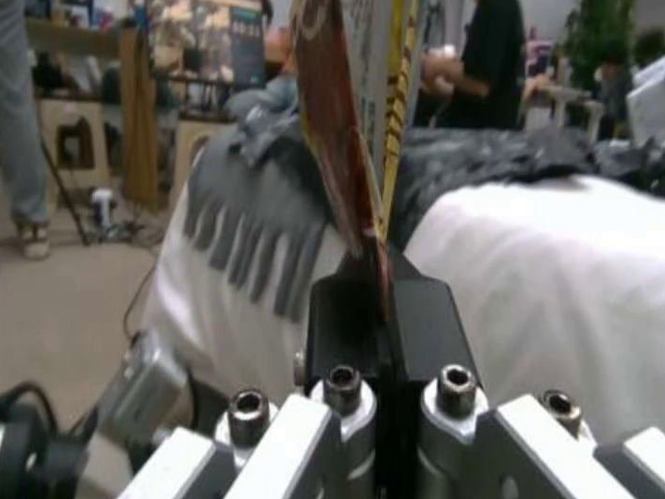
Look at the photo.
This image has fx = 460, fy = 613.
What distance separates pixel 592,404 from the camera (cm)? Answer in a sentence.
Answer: The camera's distance to pixel 592,404 comes out to 28.5 cm.
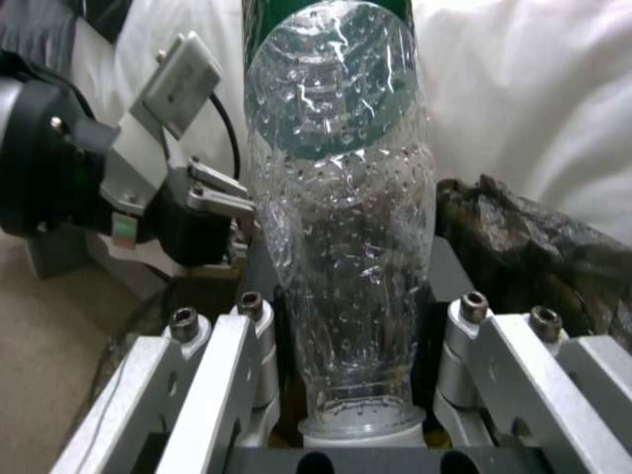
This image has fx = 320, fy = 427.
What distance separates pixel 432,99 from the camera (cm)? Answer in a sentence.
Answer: The camera's distance to pixel 432,99 comes out to 18.6 cm.
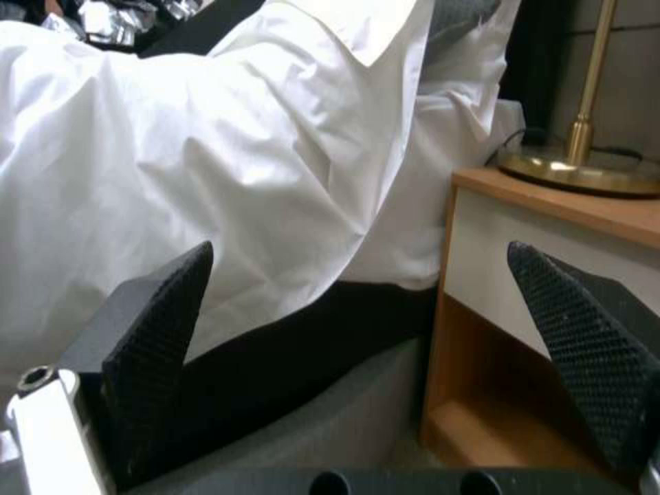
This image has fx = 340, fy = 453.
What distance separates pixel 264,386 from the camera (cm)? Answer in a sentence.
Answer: The camera's distance to pixel 264,386 comes out to 43.8 cm.
